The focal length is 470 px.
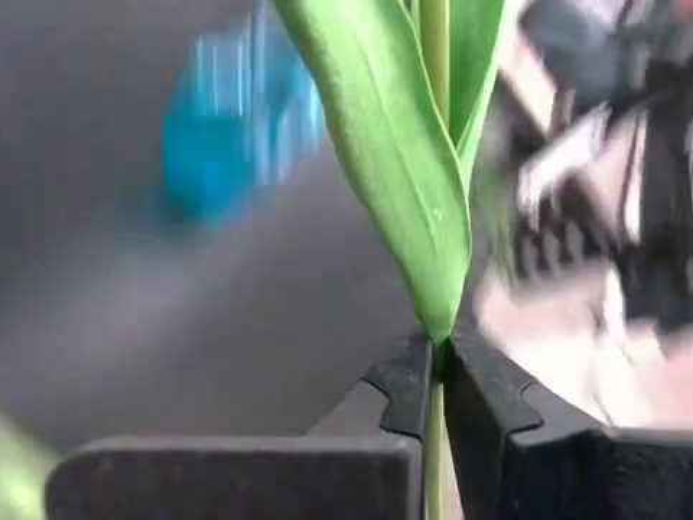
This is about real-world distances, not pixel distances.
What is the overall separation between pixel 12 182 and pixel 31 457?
0.521 ft

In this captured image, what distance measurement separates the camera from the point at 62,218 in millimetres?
310

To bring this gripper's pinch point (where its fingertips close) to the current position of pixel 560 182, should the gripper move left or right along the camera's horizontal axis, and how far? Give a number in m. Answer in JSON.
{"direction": "right", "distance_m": 0.293}

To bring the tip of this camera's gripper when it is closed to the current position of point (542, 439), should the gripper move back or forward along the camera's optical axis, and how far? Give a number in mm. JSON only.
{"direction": "back", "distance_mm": 55}

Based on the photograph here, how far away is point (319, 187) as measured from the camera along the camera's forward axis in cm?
45.0

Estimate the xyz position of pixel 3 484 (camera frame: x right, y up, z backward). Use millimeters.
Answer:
(-170, -112, -250)

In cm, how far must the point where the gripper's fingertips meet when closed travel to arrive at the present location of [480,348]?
2.3

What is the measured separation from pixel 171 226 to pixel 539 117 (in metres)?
0.544

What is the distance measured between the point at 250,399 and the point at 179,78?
0.862ft

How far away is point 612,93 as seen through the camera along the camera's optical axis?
0.592 meters

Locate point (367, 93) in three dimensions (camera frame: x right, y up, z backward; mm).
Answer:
(4, 29, -83)

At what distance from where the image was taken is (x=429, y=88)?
8.5 cm

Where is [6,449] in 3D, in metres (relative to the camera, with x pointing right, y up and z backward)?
(-0.173, -0.097, -0.255)

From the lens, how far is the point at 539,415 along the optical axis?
6.1cm

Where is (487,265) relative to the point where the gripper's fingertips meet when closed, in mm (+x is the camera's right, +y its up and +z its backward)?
(158, 13, -474)

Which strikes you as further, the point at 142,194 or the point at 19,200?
the point at 142,194

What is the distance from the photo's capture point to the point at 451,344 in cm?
8.9

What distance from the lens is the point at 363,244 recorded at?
459 millimetres

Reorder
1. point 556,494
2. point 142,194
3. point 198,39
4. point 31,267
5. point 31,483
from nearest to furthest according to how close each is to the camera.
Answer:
1. point 556,494
2. point 31,483
3. point 31,267
4. point 142,194
5. point 198,39

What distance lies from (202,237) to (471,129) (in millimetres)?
300

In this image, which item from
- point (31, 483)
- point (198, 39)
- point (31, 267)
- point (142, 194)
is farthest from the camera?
point (198, 39)

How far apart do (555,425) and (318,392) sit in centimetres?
32.9

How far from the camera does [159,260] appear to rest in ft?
1.103

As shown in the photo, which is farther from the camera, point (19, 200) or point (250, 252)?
point (250, 252)

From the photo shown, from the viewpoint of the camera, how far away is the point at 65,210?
31.3 centimetres

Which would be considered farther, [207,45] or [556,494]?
[207,45]

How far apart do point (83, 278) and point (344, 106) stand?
277mm
